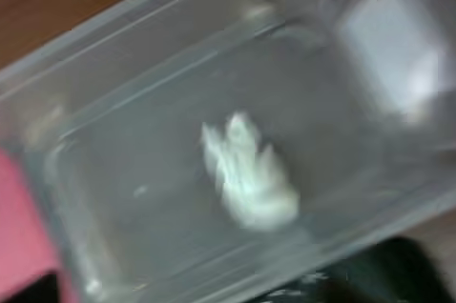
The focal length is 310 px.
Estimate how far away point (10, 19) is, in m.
0.313
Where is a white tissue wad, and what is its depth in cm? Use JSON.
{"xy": [250, 180], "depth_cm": 26.5}
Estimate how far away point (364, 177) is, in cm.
25.6
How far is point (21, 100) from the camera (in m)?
0.221
